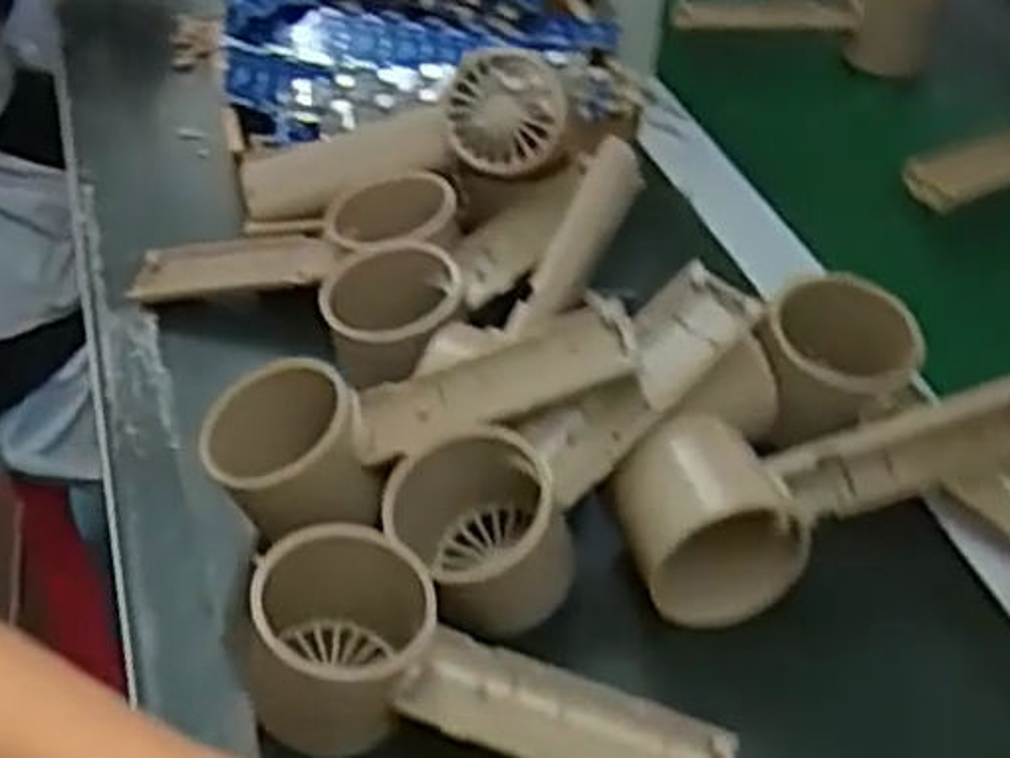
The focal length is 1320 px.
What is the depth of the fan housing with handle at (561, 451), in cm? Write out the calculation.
Edge pixels: (433, 580), (755, 302)
Actual size ≈ 15.3 cm
Apparent size = √((755 − 433)² + (580 − 302)²) = 425 px
Depth = focal length × actual size / apparent size = 1320 × 15.3 / 425 = 47.5 cm
